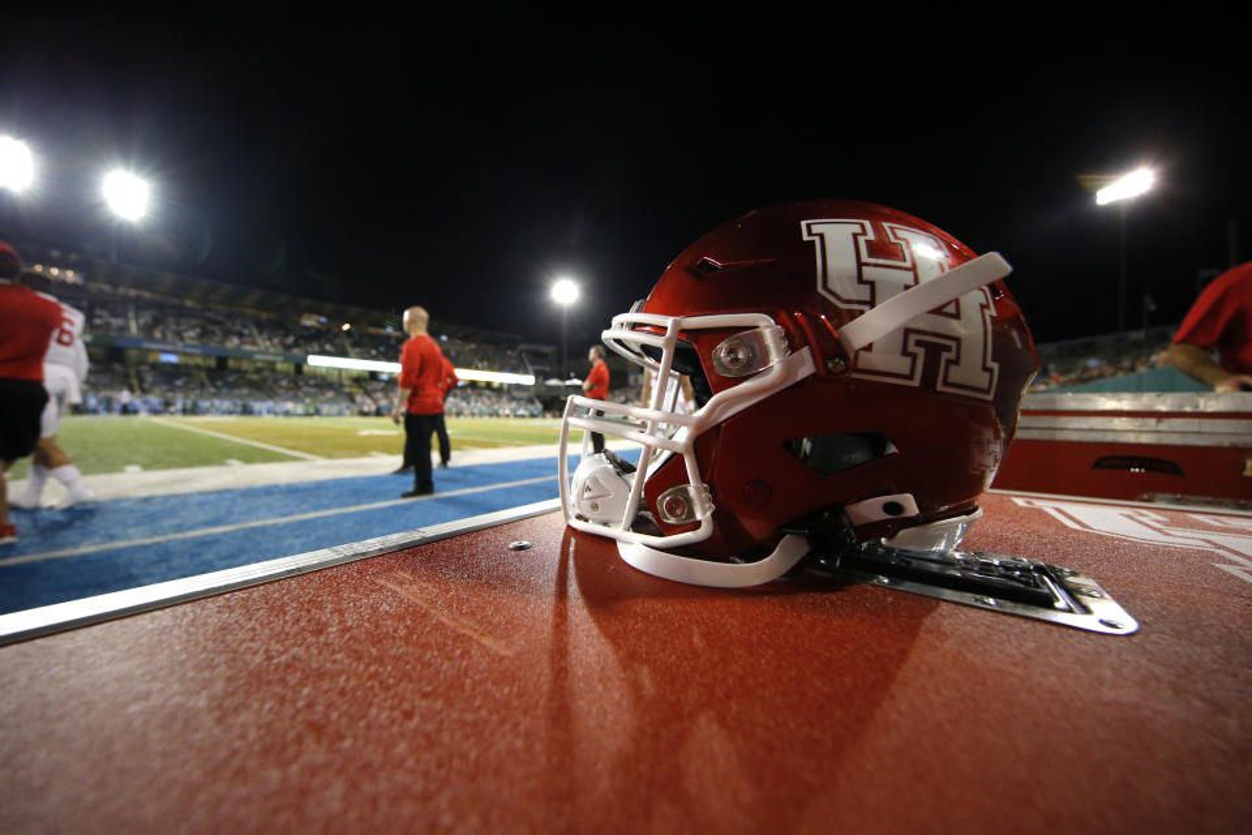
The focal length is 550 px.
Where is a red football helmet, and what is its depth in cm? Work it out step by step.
Pixel: (804, 395)
Endpoints: (565, 509), (1011, 298)
Span in pixels = sqrt((1011 - 565)^2 + (509 - 298)^2) = 493 px
Actual span ≈ 31.1 cm
Distance = focal length * actual span / span in pixels = 550 * 31.1 / 493 = 34.7 cm
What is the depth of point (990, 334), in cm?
34.8
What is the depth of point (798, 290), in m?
0.339
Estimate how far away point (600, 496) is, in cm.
39.7
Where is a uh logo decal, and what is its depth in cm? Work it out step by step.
Pixel: (887, 275)
Endpoints: (822, 221), (991, 393)
Span in pixels = sqrt((991 - 822)^2 + (393 - 221)^2) = 241 px
Actual span ≈ 14.9 cm
Distance = focal length * actual span / span in pixels = 550 * 14.9 / 241 = 34.0 cm
